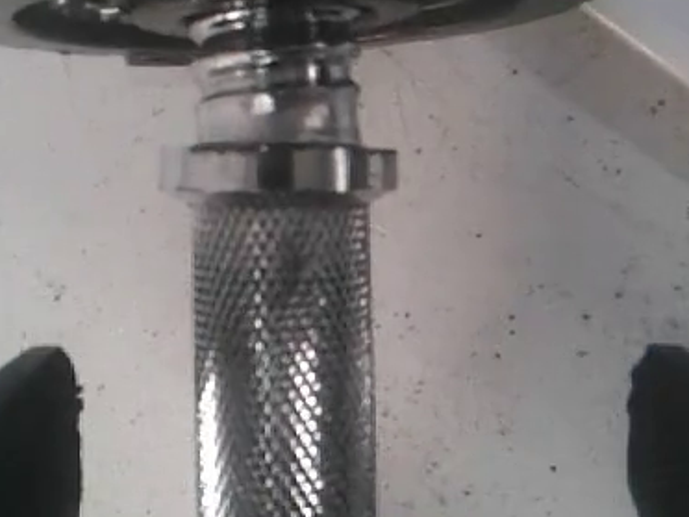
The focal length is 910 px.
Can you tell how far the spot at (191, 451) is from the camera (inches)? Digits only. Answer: 6.9
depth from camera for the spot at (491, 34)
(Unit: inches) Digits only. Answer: 6.6
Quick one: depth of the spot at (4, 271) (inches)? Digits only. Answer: 6.9
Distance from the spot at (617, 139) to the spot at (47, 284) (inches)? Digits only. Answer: 4.3
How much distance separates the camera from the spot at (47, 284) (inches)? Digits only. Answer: 6.9
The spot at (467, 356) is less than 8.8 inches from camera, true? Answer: Yes.
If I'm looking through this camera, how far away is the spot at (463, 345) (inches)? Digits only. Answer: 6.8
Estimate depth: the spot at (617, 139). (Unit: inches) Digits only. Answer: 6.6
